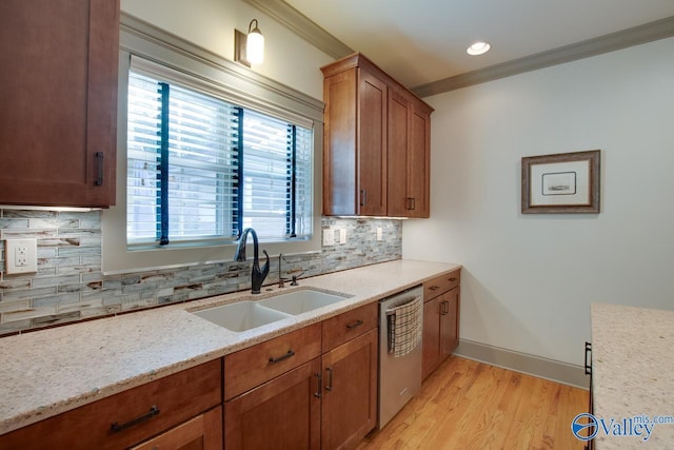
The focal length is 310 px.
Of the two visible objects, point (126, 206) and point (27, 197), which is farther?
point (126, 206)

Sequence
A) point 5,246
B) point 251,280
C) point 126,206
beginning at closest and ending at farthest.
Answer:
point 5,246 → point 126,206 → point 251,280

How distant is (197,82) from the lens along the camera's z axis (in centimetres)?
166

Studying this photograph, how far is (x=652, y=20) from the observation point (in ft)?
7.16

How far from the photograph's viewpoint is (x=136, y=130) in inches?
58.2

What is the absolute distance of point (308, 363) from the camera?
140 cm

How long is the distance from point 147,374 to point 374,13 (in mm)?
2375

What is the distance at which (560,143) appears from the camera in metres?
2.58

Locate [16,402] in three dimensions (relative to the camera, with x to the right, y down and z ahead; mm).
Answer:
(-754, 416, 737)

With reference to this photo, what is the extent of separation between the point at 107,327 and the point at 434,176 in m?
2.91

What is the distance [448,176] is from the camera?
3.14 metres

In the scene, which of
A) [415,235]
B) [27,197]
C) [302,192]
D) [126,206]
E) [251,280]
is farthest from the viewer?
[415,235]

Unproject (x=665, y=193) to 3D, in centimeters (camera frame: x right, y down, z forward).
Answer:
(231, -22, 221)

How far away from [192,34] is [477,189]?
2.57m

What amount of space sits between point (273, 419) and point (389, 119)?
7.20 feet

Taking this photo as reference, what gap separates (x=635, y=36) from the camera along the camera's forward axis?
2.28 meters

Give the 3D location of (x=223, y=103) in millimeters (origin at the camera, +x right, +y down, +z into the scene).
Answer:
(-667, -713, 1845)

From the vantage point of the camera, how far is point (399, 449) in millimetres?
1836

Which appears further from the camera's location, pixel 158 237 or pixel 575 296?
pixel 575 296

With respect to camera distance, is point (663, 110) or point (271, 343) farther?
point (663, 110)

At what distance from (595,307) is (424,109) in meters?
2.22

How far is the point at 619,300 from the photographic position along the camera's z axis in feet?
7.77

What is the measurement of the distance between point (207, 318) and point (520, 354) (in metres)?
2.64
